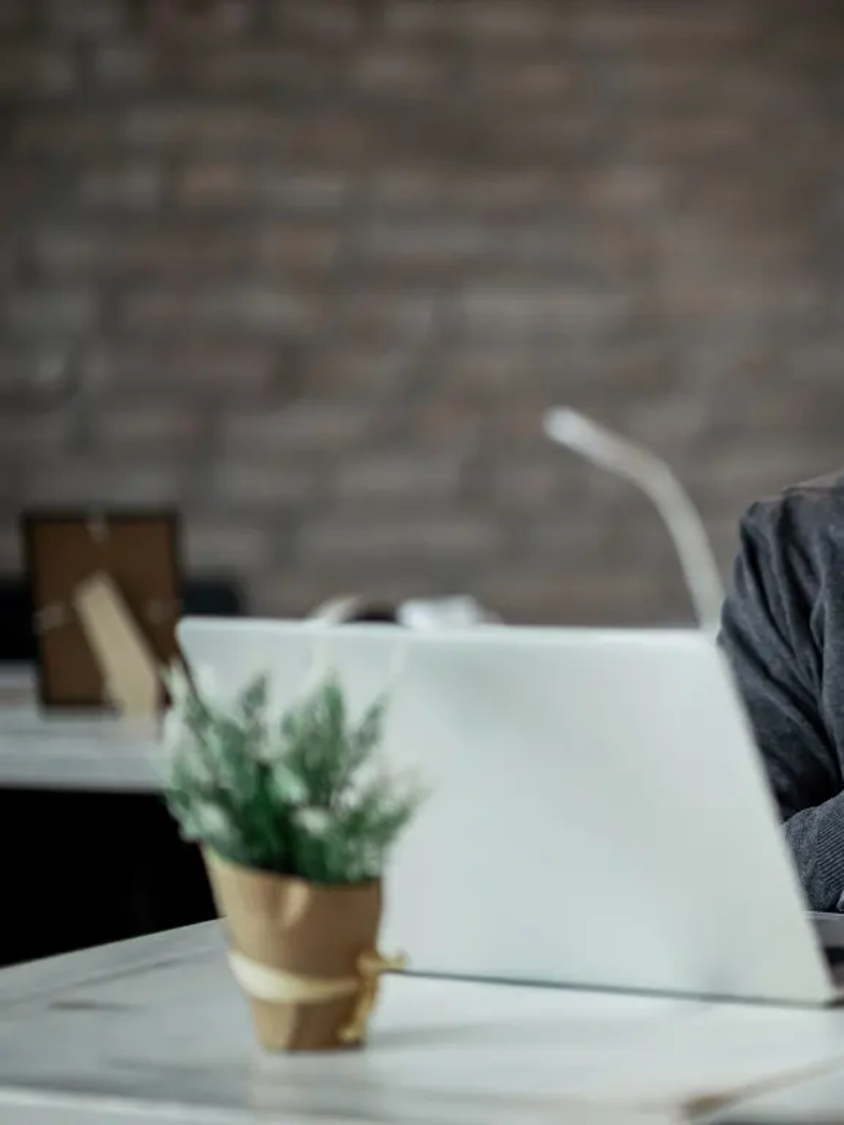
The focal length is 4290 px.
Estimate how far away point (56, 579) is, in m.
4.114
